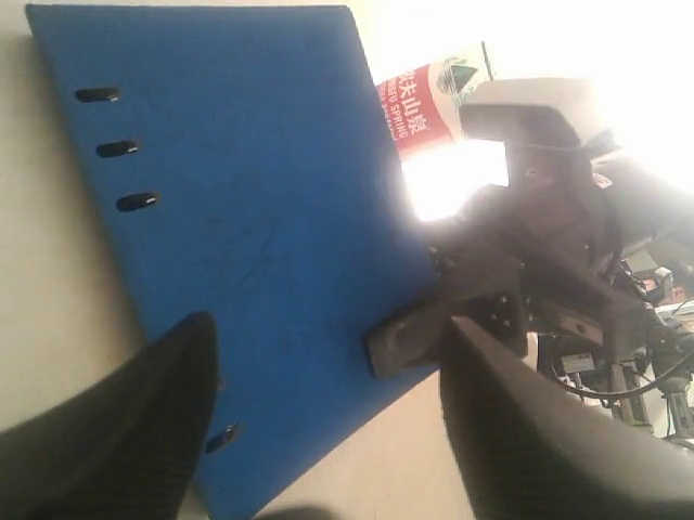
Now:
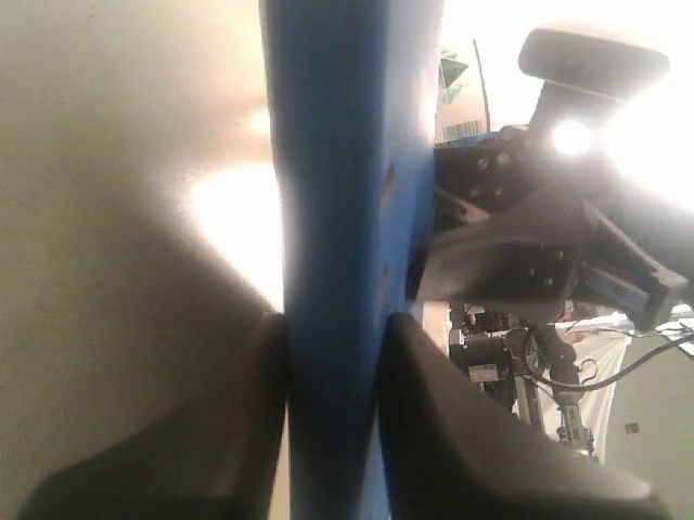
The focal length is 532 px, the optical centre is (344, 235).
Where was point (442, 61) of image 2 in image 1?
[453, 67]
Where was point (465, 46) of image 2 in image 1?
[474, 50]
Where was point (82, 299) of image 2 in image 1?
[104, 322]
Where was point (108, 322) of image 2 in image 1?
[128, 338]
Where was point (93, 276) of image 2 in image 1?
[113, 303]
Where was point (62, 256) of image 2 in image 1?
[85, 289]
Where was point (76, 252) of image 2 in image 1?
[97, 285]
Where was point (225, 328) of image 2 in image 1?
hidden
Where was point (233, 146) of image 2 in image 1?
hidden
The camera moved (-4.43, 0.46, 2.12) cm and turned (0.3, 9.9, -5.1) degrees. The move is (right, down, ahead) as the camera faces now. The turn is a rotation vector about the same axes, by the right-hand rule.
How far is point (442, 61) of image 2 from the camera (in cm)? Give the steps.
Match in image 1: (453, 67)
Lens distortion: small
Without the rotation = (453, 67) rotated by (-0.3, -9.9, 5.1) degrees = (374, 80)
Shift in x = 374 − 442 = -68 px
Pixels from centre = 374 − 344 = 30 px
Depth = (focal length × move right − pixels from centre × move ahead) ÷ shift = (532 × (-4.43) − 30 × 2.12) ÷ (-68) = (-2356.76 − 63.6) ÷ (-68) = -2420.36 ÷ (-68) = 35.6 cm
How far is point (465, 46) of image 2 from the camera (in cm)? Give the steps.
Match in image 1: (474, 50)
Lens distortion: small
Without the rotation = (474, 50) rotated by (-0.3, -9.9, 5.1) degrees = (395, 66)
Shift in x = 395 − 465 = -70 px
Pixels from centre = 395 − 344 = 51 px
Depth = (focal length × move right − pixels from centre × move ahead) ÷ shift = (532 × (-4.43) − 51 × 2.12) ÷ (-70) = (-2356.76 − 108.12) ÷ (-70) = -2464.88 ÷ (-70) = 35.2 cm
